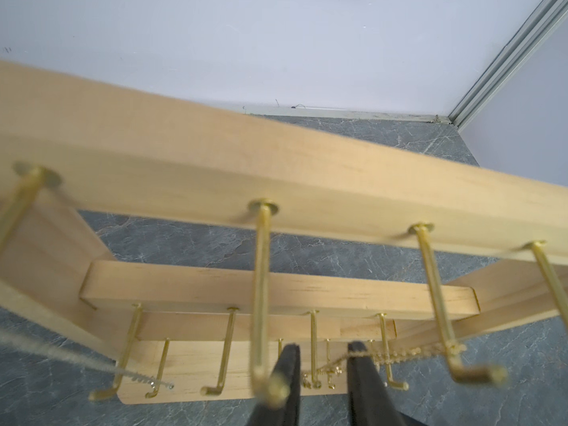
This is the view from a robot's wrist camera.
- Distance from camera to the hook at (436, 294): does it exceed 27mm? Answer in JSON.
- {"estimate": true}
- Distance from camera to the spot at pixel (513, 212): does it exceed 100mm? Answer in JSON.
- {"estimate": false}
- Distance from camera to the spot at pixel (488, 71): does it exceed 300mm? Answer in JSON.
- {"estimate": true}
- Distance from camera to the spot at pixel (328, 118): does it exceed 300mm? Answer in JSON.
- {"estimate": true}
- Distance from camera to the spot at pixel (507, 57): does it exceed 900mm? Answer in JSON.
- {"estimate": false}
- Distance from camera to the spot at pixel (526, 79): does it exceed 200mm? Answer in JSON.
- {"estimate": true}
